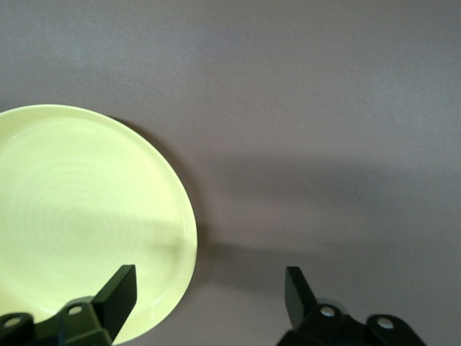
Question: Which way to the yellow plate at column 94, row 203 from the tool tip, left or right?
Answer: left

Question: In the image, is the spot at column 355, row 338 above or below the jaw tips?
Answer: below

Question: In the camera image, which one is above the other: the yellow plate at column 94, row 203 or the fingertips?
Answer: the yellow plate at column 94, row 203

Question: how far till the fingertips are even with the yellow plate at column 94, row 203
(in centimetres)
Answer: approx. 4.7 cm

